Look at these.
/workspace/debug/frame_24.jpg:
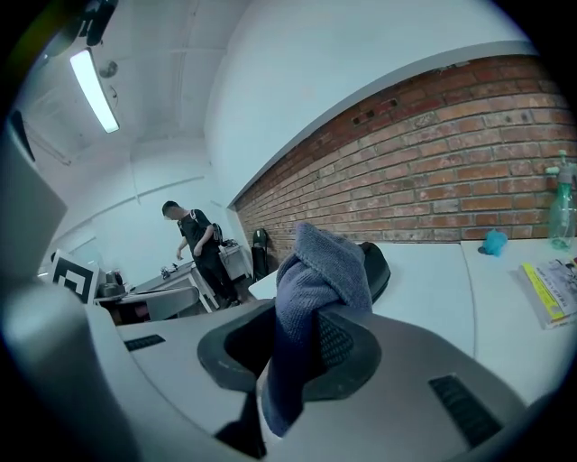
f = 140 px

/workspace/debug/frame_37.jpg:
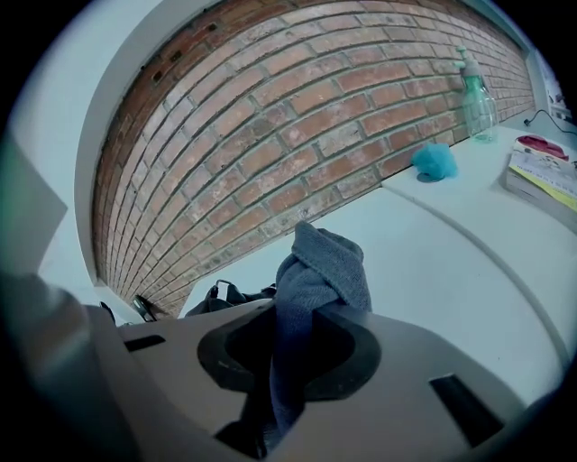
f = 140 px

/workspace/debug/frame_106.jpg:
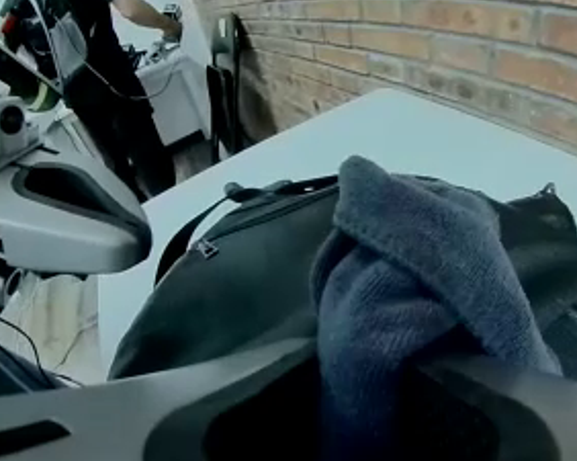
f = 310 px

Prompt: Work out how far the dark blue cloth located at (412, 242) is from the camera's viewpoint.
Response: approx. 9.8 cm

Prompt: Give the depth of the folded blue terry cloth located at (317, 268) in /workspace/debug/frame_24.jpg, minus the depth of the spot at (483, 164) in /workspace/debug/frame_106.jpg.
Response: -24.6 cm

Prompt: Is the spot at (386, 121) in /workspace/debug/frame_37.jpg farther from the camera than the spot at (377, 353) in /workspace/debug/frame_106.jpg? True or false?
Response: true

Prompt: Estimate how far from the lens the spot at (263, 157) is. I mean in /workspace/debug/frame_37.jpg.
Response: approx. 29.9 cm

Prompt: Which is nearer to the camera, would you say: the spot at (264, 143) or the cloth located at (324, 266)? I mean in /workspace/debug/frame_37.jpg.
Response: the cloth located at (324, 266)

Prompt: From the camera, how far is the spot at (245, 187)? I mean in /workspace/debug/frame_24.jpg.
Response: approx. 150.6 cm

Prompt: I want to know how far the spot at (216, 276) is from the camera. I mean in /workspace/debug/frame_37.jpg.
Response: approx. 46.2 cm

